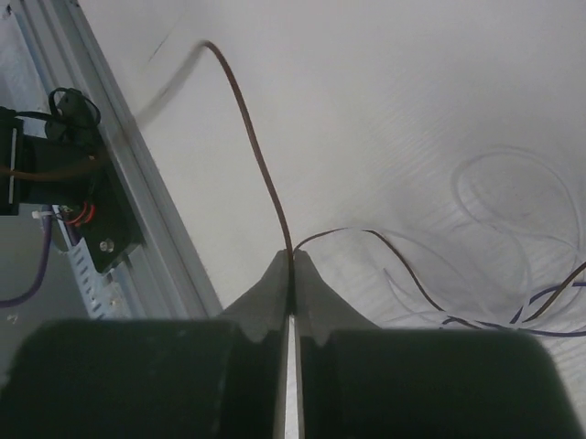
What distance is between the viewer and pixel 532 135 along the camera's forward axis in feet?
0.63

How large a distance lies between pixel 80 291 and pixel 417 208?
1.193ft

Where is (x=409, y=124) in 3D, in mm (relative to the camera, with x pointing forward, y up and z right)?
(221, 58, 70)

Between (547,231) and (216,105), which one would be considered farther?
(216,105)

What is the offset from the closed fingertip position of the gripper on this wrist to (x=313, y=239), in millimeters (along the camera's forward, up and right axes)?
(101, 4, 14)

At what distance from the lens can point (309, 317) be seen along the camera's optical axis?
0.274ft

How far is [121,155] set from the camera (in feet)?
1.14

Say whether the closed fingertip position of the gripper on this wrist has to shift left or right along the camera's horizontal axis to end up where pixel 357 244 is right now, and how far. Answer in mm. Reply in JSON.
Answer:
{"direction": "right", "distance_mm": 42}

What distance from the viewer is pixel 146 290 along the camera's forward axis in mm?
331

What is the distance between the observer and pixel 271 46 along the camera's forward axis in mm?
269

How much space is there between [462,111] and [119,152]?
1.002 ft

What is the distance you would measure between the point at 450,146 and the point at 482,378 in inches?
7.94

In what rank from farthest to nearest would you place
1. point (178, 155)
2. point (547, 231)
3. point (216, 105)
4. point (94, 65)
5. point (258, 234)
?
point (94, 65), point (178, 155), point (216, 105), point (258, 234), point (547, 231)

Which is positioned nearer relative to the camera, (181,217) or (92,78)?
(181,217)

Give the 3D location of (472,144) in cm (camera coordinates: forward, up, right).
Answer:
(20.5, 4.3, 10.1)

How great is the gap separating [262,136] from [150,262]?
16.0 centimetres

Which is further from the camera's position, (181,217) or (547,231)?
(181,217)

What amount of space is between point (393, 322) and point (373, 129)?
0.405 feet

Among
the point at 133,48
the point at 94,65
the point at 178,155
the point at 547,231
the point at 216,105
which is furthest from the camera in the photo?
the point at 94,65

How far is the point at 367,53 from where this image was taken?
0.768 ft

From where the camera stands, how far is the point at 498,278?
0.20 m

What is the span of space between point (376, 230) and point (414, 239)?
0.02 metres

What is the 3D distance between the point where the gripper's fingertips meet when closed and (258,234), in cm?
12.6

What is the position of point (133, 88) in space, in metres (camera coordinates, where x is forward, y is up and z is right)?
(0.341, 0.126, -0.156)

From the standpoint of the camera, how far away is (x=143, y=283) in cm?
33.3

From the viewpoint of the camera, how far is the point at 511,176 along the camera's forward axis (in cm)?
19.5

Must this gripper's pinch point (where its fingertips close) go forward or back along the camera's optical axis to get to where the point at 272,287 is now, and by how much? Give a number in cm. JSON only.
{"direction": "back", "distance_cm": 4.3}
